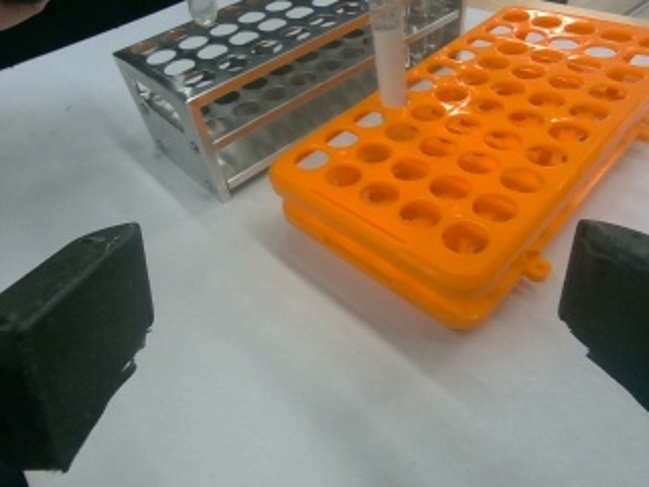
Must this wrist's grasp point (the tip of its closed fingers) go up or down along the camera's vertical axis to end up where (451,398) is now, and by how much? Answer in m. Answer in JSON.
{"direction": "down", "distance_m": 0.058}

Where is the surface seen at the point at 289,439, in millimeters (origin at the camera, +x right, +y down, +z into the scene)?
(-14, 79, 178)

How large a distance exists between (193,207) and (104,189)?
76 millimetres

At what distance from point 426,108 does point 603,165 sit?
0.329 feet

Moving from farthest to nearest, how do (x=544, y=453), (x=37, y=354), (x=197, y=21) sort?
(x=197, y=21) → (x=544, y=453) → (x=37, y=354)

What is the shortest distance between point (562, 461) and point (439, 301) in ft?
0.239

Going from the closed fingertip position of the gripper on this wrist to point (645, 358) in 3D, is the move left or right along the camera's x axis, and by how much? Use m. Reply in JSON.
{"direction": "right", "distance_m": 0.043}

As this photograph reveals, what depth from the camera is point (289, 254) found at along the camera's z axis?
24.8cm

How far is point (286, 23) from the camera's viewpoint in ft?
0.933

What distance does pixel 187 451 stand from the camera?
0.179 metres

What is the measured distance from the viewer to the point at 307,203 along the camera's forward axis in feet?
0.687

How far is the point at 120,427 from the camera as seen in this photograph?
0.189m

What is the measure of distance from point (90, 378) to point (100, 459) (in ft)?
0.458

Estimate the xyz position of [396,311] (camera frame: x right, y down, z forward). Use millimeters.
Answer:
(35, 33, 214)

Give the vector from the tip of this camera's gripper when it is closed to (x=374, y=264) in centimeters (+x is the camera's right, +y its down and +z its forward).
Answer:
(1.4, 0.4, 9.4)

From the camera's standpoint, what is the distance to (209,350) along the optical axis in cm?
21.1

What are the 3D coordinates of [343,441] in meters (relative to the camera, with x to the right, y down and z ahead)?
(0.008, 0.079, 0.175)

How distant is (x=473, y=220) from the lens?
0.181 meters

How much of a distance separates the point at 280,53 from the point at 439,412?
0.684 feet

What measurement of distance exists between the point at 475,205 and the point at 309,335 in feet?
0.316

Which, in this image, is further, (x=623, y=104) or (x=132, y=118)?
(x=132, y=118)

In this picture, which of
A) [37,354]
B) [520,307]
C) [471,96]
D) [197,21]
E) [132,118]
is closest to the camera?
[37,354]

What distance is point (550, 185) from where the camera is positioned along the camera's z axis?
0.190 m

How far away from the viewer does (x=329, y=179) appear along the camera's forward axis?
21.5cm

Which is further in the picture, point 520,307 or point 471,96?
point 471,96

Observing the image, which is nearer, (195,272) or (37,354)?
(37,354)

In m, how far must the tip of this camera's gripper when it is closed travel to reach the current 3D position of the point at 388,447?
0.096
